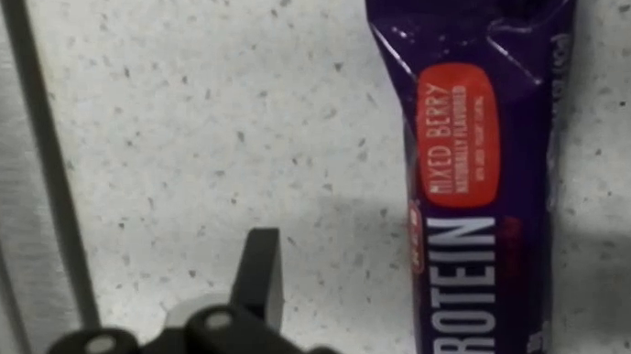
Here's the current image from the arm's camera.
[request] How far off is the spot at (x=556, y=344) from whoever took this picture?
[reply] Depth: 20.2 centimeters.
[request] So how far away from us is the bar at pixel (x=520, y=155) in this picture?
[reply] Around 15.8 centimeters.
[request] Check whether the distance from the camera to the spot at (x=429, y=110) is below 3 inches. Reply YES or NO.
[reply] NO.
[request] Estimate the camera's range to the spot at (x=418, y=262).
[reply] Depth: 17.8 centimeters.
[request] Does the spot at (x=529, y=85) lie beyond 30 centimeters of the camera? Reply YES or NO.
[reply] NO.
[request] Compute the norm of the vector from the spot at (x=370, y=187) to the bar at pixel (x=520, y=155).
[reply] 4.7 centimeters
